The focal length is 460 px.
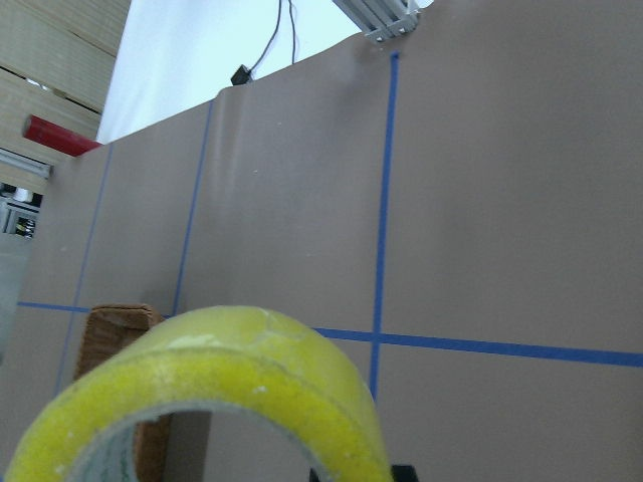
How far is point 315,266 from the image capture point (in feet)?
1.96

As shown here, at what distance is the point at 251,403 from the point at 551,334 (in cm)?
36.3

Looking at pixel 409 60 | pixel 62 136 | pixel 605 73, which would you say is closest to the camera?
pixel 605 73

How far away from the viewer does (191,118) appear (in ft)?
3.10

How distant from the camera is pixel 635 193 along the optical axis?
372mm

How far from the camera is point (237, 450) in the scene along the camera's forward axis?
0.60 meters

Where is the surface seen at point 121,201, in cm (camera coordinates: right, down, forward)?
(-47.1, -9.0, 108.8)

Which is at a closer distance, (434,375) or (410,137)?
(434,375)

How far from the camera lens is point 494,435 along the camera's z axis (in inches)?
15.72

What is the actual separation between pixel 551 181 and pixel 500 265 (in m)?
0.09

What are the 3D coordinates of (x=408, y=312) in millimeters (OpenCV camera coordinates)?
(91, 77, 488)

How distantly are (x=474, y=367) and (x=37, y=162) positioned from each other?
136.7 centimetres

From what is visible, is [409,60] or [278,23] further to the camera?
[278,23]

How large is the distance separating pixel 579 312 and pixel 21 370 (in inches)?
54.84

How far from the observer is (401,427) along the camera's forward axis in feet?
1.51

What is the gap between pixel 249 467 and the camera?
22.89 inches

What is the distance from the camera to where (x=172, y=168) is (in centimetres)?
94.8

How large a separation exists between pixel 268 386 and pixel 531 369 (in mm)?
362

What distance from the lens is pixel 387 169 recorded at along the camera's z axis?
1.825 ft

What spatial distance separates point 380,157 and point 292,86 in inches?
9.67

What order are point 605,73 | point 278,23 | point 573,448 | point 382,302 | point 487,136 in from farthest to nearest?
point 278,23 → point 382,302 → point 487,136 → point 605,73 → point 573,448

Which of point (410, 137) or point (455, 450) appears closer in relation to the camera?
point (455, 450)

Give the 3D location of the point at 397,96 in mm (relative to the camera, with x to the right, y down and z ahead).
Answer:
(94, -177, 574)
